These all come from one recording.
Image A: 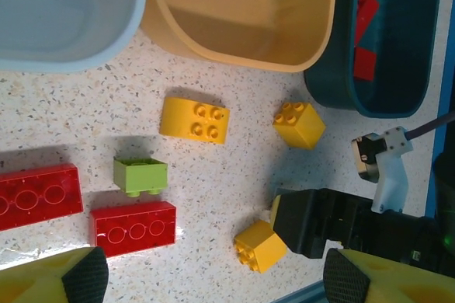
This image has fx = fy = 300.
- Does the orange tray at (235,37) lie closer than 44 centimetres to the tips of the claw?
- yes
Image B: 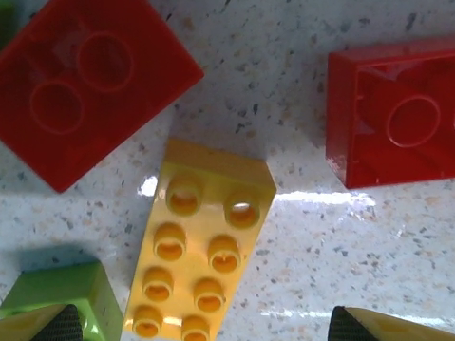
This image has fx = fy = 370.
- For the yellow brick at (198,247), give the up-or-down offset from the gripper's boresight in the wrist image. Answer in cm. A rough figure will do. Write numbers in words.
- one centimetre up
